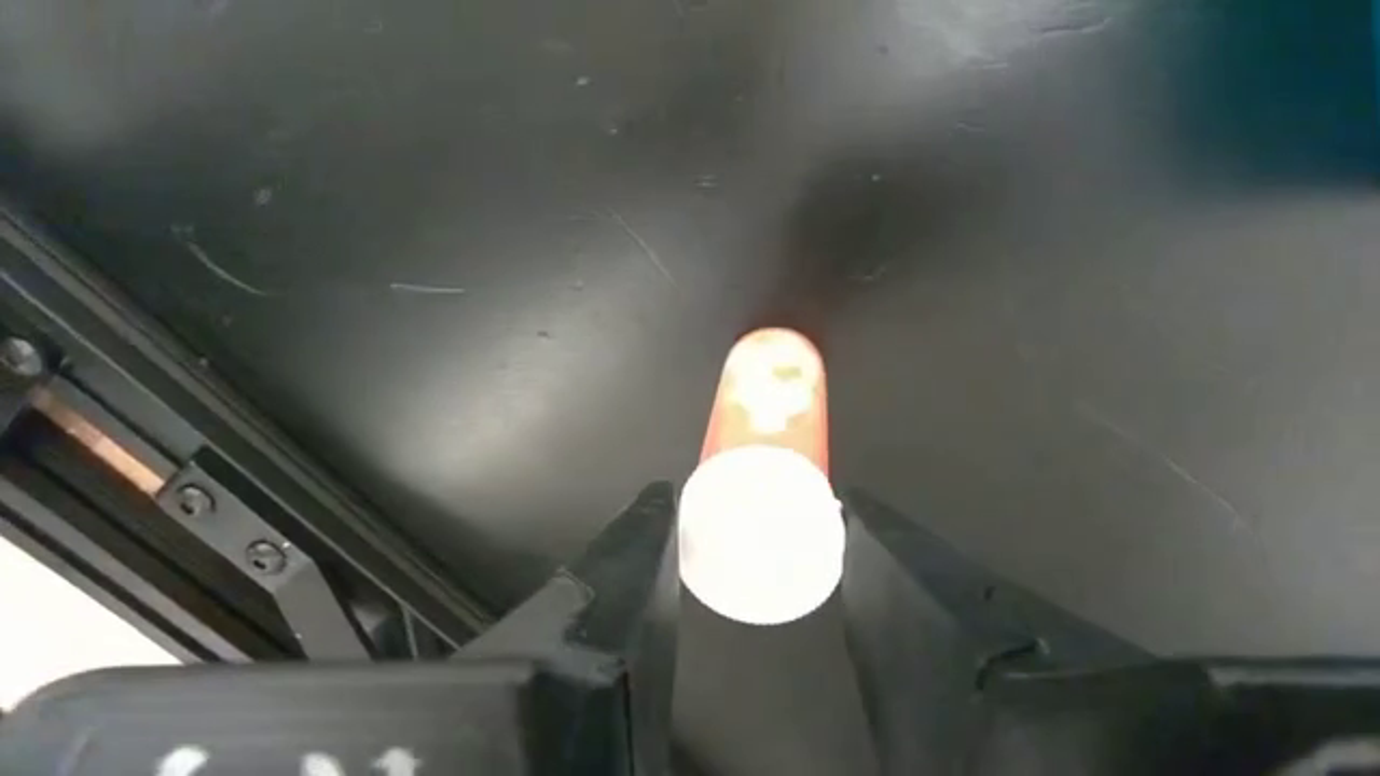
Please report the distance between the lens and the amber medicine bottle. 0.119 m
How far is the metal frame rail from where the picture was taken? 0.177 m
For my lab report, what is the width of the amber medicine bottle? 0.019 m
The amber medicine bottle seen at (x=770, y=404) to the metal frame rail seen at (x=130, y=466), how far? 0.169 m
